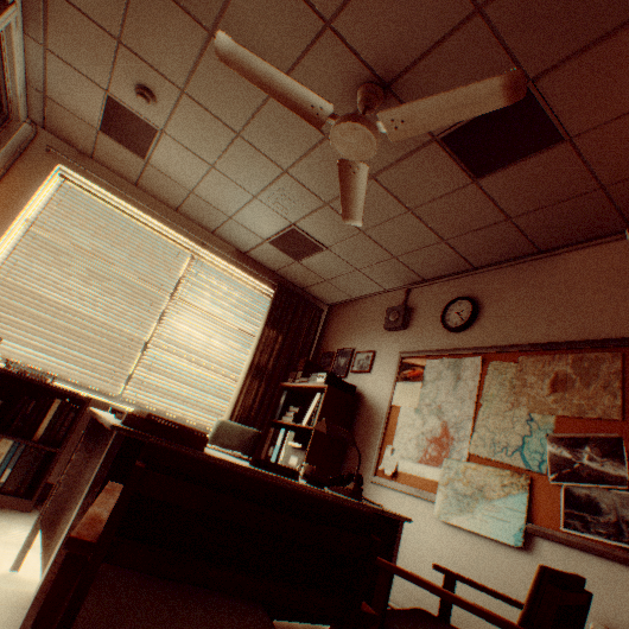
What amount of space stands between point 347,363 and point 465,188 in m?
2.78

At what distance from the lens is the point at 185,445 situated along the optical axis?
2013 mm

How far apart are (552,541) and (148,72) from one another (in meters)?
4.61

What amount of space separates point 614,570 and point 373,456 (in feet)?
7.06

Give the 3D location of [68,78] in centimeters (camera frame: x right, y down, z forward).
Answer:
(-226, -217, 344)

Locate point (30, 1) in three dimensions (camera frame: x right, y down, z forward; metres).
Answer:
(-2.16, -2.38, 2.82)

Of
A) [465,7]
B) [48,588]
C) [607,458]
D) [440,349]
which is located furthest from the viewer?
[440,349]

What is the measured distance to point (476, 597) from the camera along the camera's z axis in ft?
9.07

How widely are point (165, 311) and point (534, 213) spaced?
14.1 feet

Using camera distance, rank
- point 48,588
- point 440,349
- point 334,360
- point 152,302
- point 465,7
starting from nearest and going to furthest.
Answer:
point 48,588
point 465,7
point 440,349
point 152,302
point 334,360

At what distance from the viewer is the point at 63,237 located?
4.40 m

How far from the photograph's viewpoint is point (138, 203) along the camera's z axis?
4.78 metres

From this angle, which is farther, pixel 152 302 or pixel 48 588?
pixel 152 302

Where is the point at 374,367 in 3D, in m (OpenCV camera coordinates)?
(0.75, 0.65, 4.73)

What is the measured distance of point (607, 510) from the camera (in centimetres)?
240

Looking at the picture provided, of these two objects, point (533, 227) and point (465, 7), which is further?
point (533, 227)

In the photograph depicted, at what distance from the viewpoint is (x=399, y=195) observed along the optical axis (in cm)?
347

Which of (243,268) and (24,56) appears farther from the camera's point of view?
(243,268)

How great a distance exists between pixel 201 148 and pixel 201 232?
1.61m

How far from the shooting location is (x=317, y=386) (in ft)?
15.0

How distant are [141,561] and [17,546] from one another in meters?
2.73

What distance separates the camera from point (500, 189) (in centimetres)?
305

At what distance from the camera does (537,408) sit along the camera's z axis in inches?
118
